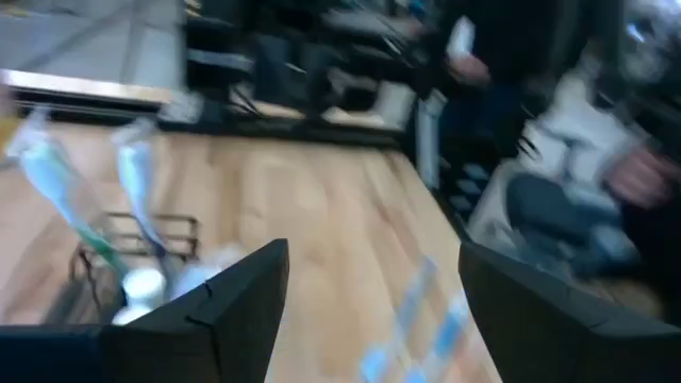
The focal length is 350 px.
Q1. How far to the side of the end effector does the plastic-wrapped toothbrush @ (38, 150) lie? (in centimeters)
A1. 17.3 to the left

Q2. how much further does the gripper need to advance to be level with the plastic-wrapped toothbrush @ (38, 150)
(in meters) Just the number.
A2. 0.082

